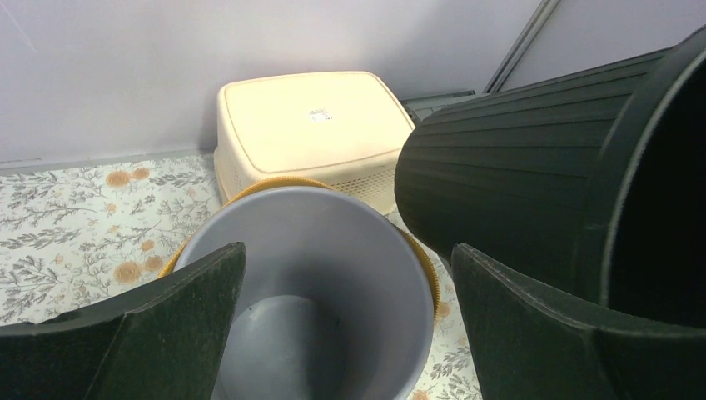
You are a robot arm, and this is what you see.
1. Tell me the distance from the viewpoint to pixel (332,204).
0.399 m
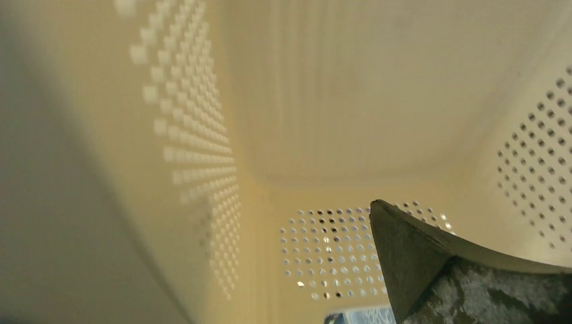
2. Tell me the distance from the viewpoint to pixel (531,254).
0.255 m
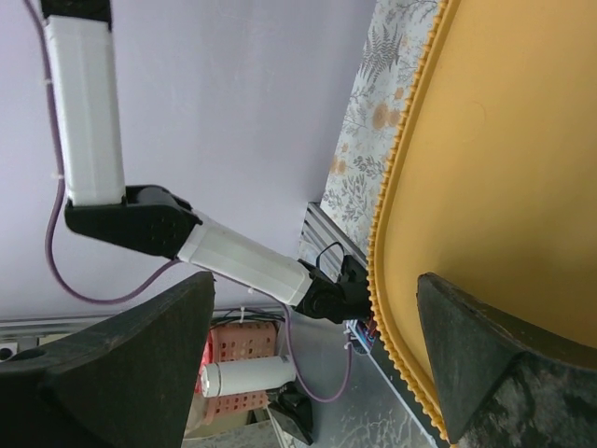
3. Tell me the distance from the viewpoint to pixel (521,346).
0.075 m
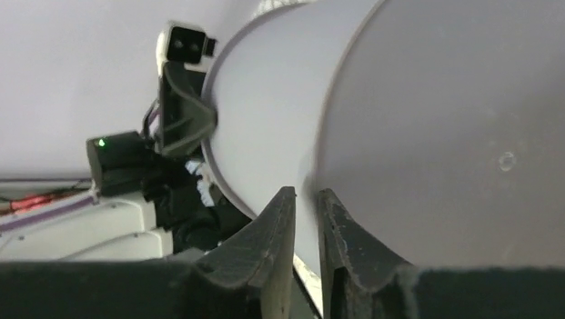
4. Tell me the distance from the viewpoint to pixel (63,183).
0.849 m
